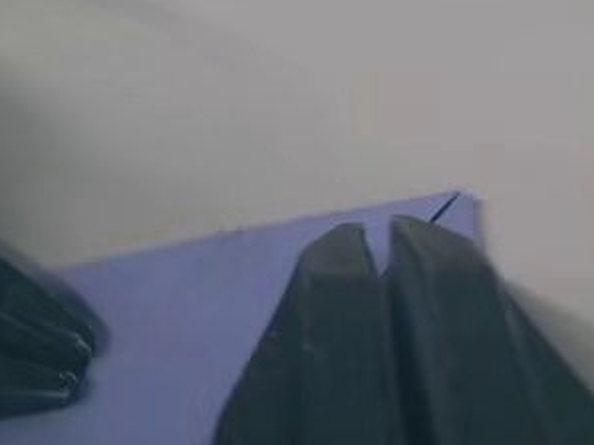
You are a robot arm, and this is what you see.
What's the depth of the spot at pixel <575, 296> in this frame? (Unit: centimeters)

9.3

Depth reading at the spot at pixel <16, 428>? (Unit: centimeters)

11.0

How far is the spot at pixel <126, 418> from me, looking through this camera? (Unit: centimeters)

10.6

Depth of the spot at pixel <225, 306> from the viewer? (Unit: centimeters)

10.8

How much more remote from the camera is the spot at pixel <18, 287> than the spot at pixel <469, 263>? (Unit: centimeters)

3.3

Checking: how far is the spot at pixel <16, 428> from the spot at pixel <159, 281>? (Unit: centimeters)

2.8

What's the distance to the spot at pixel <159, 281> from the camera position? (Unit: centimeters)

11.3

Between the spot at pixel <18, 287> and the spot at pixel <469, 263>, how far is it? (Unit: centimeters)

6.4

